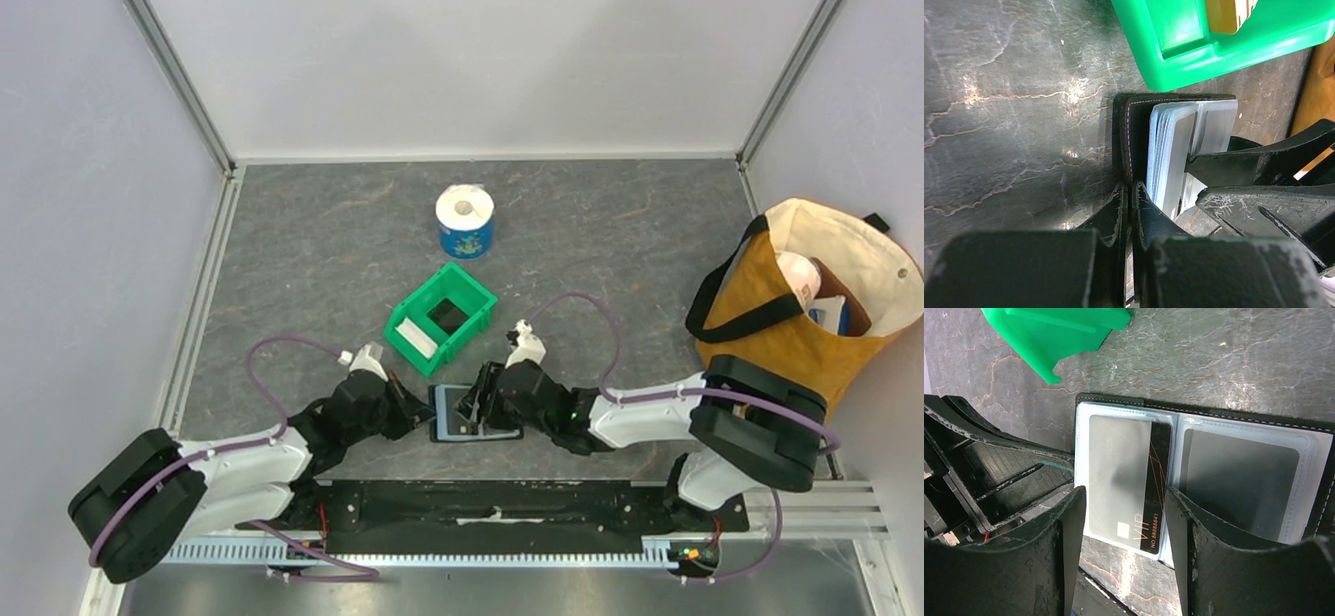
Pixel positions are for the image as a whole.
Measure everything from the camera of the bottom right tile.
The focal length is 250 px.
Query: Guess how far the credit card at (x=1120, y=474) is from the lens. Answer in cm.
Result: 16.4
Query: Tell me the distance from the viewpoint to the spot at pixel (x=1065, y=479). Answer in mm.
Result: 189
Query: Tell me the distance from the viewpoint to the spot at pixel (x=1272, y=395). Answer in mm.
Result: 111
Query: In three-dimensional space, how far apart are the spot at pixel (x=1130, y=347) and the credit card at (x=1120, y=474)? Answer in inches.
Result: 3.2
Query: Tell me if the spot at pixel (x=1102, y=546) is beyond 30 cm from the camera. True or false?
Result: false
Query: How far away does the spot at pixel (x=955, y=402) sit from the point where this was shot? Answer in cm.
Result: 18.5
